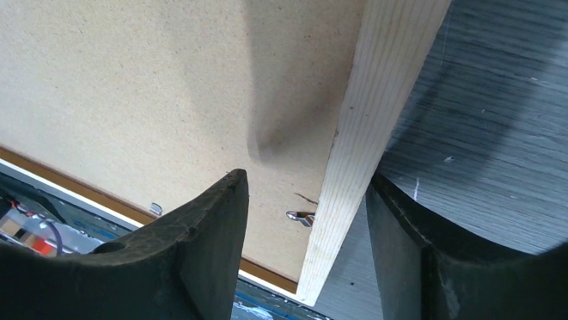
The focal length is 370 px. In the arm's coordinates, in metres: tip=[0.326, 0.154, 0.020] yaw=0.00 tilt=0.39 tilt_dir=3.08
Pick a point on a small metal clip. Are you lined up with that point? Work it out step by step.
Small metal clip: at (298, 216)
Going straight down, the gripper lands at: (310, 172)
Error right in the picture: about -0.006 m
Error up in the picture: about -0.042 m
Picture right, in the arm's axes = (cos(yaw), sin(yaw)) = (cos(0.00), sin(0.00)) = (1.000, 0.000)
Picture up, in the arm's axes = (-sin(yaw), cos(yaw)) = (0.000, 1.000)
Move = error right * picture right + error up * picture up = -0.006 * (1.000, 0.000) + (-0.042) * (0.000, 1.000) = (-0.006, -0.042) m
Target = tip + move = (0.326, 0.154) + (-0.006, -0.042) = (0.320, 0.112) m
Distance to move = sqrt((-0.006)^2 + (-0.042)^2) = 0.042 m
Lined up (within 0.02 m)? 0.042 >= 0.02, so no
